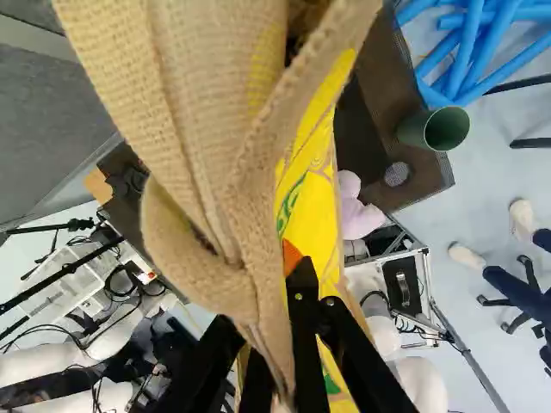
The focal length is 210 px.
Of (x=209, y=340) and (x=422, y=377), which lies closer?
(x=209, y=340)

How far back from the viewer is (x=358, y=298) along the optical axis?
0.77 metres

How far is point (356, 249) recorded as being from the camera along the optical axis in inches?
37.17

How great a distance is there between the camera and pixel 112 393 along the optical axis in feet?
2.38

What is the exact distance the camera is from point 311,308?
0.12 m

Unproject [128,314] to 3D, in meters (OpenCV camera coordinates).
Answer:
(-0.676, 0.443, 0.896)

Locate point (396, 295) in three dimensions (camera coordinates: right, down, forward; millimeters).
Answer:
(498, 358, 899)

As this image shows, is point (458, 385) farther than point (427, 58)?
Yes

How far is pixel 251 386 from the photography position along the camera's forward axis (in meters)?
0.08

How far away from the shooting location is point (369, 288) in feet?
2.62

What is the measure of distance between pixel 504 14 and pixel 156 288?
203.4 cm

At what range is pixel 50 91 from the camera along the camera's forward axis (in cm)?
35.8

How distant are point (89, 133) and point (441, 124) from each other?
90.9cm

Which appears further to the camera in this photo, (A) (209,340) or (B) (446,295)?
(B) (446,295)

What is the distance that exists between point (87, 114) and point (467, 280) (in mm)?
2099

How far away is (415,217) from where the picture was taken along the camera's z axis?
130.4cm

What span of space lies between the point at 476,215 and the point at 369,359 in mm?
1643

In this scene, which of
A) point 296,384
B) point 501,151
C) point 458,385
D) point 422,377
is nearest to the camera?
point 296,384

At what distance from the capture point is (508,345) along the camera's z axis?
1565 mm

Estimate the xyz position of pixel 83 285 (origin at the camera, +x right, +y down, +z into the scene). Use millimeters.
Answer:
(-887, 318, 898)

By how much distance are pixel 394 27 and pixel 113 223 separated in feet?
3.60

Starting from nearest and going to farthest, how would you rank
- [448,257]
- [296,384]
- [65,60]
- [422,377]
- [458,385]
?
[296,384] → [65,60] → [422,377] → [448,257] → [458,385]

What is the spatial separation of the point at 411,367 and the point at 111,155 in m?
1.08
